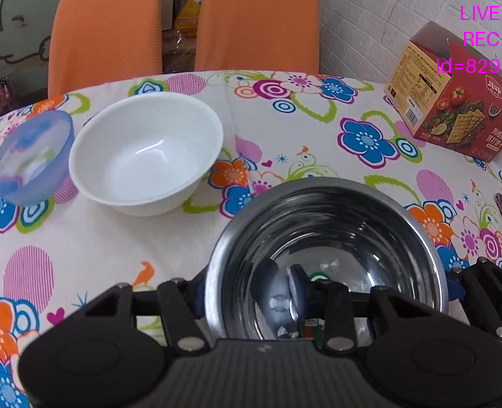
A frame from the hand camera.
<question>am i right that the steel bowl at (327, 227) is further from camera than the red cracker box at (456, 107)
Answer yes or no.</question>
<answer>No</answer>
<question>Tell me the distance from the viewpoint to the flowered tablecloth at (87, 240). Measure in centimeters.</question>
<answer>16.4 centimeters</answer>
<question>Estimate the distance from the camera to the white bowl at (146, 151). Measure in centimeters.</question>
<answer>21.6 centimeters</answer>
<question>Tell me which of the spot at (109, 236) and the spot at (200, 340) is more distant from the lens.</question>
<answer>The spot at (109, 236)</answer>
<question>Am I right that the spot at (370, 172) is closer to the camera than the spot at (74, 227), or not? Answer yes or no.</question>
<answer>No</answer>
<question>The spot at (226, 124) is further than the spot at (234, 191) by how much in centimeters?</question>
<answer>4.6 centimeters</answer>
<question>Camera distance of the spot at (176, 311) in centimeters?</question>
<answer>7.6 centimeters</answer>
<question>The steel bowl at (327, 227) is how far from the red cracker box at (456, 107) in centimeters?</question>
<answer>28.0 centimeters</answer>
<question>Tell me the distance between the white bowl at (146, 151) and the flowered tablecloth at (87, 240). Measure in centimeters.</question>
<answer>9.6 centimeters</answer>
